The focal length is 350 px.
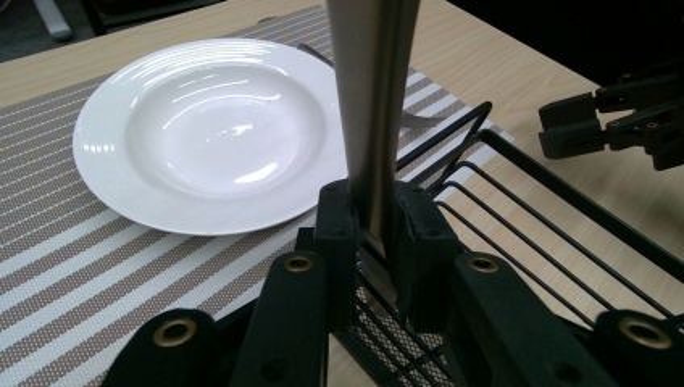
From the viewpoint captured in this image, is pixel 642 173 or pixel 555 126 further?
pixel 642 173

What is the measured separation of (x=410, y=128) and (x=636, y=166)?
0.222 metres

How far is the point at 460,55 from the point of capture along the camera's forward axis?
422 millimetres

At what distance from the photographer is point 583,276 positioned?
26.1 cm

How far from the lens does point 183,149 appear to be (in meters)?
0.280

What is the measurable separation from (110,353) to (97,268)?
57 mm

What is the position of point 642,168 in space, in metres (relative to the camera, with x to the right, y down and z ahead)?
(0.290, -0.024, 0.335)

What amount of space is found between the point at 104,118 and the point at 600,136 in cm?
36.3

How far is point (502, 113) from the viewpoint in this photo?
1.198ft

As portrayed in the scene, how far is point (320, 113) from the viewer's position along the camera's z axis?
11.74 inches

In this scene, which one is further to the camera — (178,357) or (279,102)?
(279,102)

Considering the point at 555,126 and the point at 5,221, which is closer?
the point at 5,221

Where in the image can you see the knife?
[371,113]

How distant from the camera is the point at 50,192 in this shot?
0.830 ft

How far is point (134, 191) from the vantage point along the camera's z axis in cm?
22.8

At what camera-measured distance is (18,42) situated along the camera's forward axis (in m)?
1.288

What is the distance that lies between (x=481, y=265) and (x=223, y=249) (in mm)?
206

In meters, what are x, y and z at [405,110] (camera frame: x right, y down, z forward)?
(0.063, -0.083, 0.350)
